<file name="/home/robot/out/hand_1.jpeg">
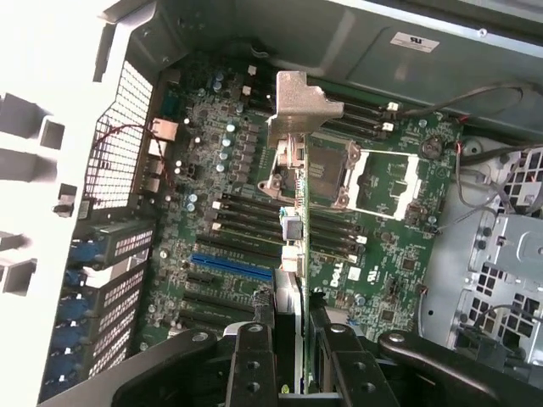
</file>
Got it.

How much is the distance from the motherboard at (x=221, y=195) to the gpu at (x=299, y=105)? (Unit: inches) 8.4 in
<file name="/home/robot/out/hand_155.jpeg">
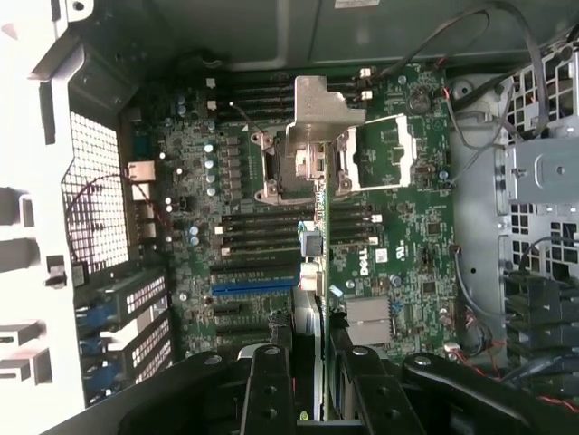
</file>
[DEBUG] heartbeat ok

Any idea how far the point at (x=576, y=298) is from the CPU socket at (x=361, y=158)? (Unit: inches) 8.3 in
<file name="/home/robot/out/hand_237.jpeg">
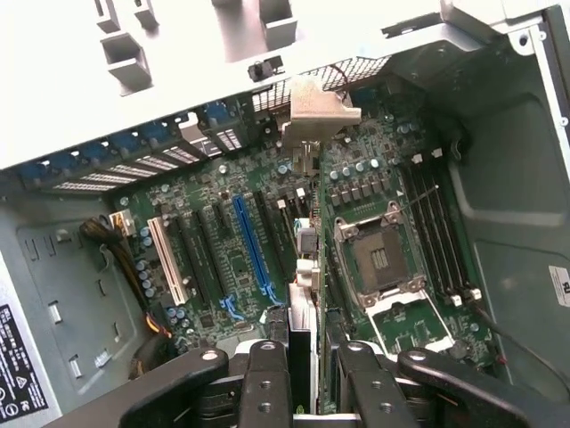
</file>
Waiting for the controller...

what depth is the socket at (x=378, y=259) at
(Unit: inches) 13.7 in
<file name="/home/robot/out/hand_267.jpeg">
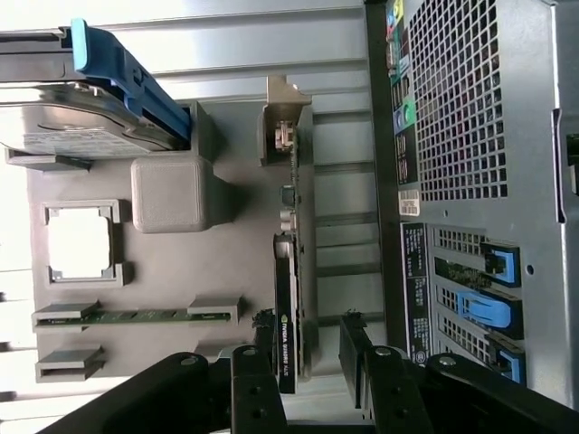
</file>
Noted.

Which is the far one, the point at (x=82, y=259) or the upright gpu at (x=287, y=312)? the point at (x=82, y=259)
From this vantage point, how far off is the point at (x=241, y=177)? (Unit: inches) 10.7 in
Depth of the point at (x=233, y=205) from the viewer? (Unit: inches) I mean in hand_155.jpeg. 13.6 in
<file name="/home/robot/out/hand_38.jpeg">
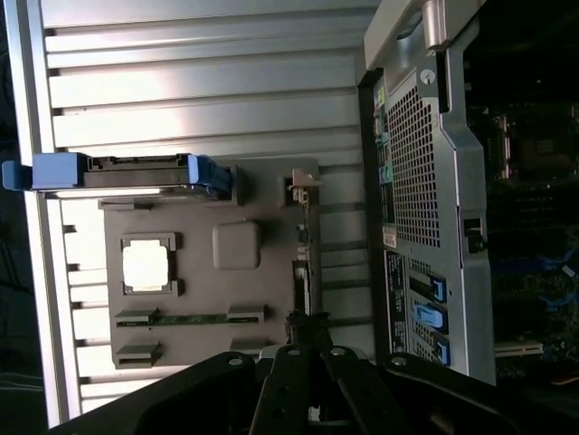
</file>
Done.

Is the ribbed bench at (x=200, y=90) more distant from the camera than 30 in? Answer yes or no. no
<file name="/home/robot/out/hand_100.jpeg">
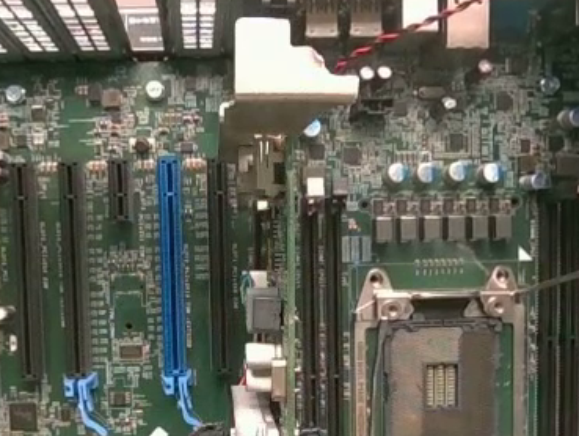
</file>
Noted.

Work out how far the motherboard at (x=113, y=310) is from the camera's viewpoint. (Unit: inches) 10.0 in
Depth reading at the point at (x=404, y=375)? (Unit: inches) 10.6 in
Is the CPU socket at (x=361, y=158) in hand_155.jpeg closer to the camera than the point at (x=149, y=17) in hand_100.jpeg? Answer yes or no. no
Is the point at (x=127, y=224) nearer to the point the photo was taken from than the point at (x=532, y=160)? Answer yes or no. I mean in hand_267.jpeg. no
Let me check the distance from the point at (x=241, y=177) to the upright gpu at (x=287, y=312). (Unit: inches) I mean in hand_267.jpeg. 4.6 in
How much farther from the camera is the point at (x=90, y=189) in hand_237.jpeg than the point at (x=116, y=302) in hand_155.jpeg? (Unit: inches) 2.0 in
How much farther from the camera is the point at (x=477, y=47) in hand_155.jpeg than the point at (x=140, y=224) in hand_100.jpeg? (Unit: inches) 2.5 in
